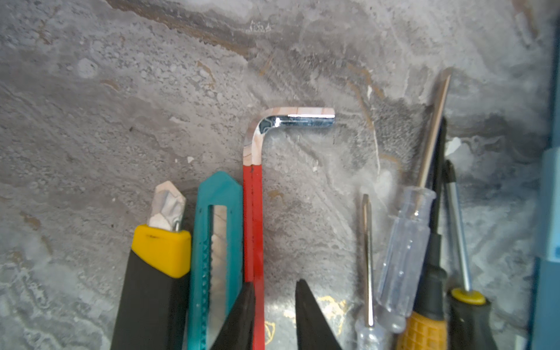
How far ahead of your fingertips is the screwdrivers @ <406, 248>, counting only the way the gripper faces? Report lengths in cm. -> About 2.0 cm
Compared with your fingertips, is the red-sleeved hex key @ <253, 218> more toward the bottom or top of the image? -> Top
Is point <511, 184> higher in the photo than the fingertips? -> Yes
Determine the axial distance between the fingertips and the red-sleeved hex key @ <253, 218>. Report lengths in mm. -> About 24 mm
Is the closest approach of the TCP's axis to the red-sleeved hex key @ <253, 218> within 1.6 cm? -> No
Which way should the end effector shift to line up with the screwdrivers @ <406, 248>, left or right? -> Right
